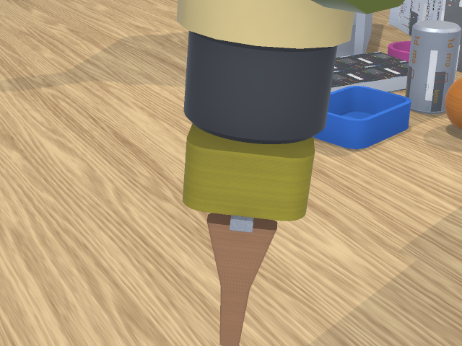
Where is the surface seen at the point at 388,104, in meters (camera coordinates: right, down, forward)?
(0.218, -0.094, 0.979)

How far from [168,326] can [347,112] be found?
0.547m

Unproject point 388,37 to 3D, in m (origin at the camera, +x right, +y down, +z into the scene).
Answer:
(0.323, -0.278, 1.446)

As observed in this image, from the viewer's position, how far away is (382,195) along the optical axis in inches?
30.17

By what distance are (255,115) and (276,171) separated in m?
0.027

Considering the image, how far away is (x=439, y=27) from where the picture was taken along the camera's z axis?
38.33 inches

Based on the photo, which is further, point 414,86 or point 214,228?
point 414,86

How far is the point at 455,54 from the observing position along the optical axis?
981 mm

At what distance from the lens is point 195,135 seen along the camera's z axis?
33.3 cm

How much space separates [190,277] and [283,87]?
33.1 cm

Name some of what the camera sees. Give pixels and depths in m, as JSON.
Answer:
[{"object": "can", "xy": [432, 64], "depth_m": 0.979}]

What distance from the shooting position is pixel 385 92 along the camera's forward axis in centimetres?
97.9

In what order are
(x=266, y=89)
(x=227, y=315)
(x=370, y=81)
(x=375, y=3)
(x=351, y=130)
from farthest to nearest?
1. (x=370, y=81)
2. (x=351, y=130)
3. (x=227, y=315)
4. (x=266, y=89)
5. (x=375, y=3)

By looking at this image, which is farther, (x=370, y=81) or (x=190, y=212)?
(x=370, y=81)

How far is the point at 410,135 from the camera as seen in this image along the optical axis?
0.934 m

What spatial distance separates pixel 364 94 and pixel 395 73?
5.66 inches

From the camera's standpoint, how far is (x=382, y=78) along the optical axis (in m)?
1.092

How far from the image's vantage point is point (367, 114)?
998mm
